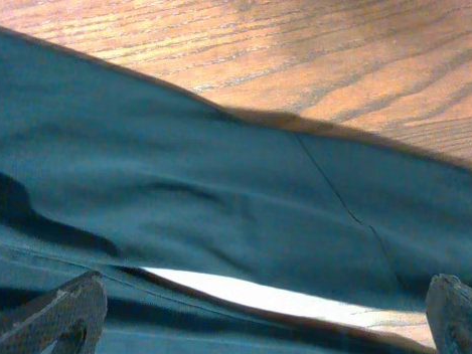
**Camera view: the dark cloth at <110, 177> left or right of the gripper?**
left

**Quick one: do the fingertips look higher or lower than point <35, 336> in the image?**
higher

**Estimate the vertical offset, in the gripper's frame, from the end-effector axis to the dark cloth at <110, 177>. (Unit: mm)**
35 mm down

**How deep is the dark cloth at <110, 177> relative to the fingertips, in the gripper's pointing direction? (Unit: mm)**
approx. 163 mm

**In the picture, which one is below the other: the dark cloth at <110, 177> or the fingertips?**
the fingertips

